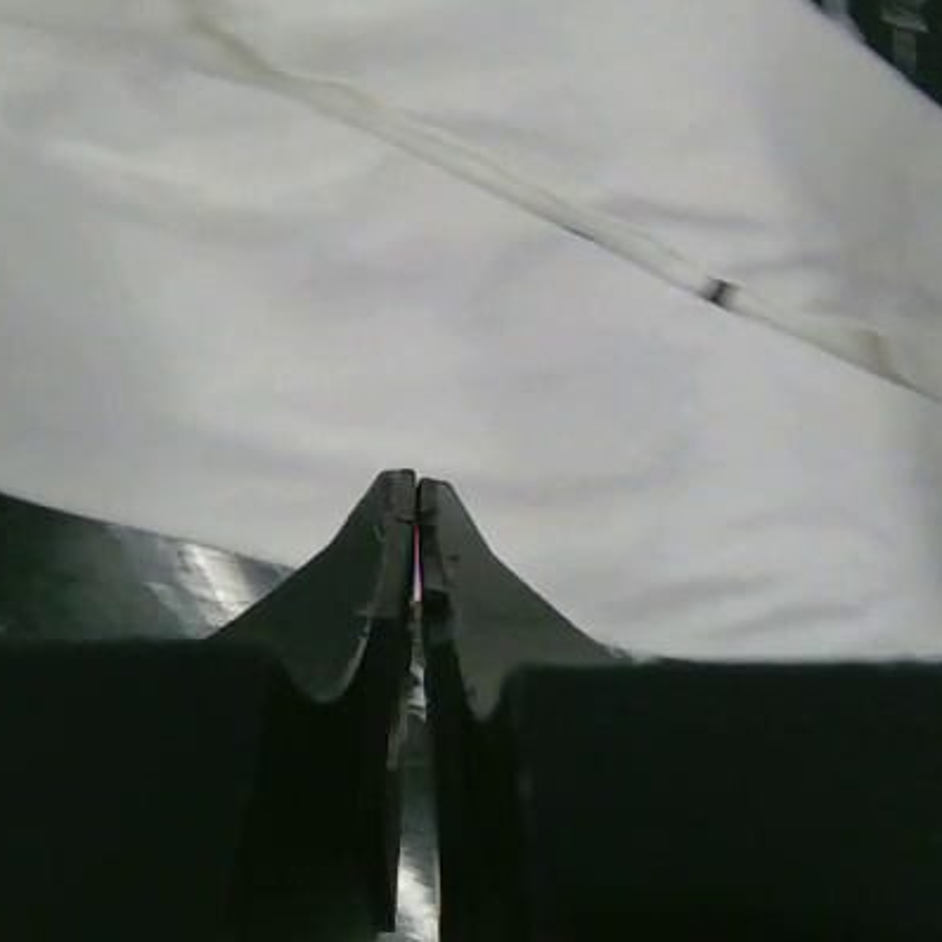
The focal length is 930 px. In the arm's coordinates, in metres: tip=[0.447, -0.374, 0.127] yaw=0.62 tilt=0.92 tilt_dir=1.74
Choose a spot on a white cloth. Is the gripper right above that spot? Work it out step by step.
White cloth: at (178, 171)
Where the gripper would land: (213, 427)
Gap right in the image ≈ -0.009 m
Gap up in the image ≈ 0.067 m
Image right, in the arm's axes = (cos(yaw), sin(yaw)) = (cos(0.62), sin(0.62)) = (0.814, 0.581)
Image up, in the arm's axes = (-sin(yaw), cos(yaw)) = (-0.581, 0.814)
Move = gap right · image right + gap up · image up = -0.009 · (0.814, 0.581) + 0.067 · (-0.581, 0.814) = (-0.046, 0.049) m
New position = tip + move = (0.447, -0.374) + (-0.046, 0.049) = (0.401, -0.325) m
Length of the move = √((-0.046)² + 0.049²) = 0.067 m
Lined up (within 0.02 m)? 0.067 ≥ 0.02, so no
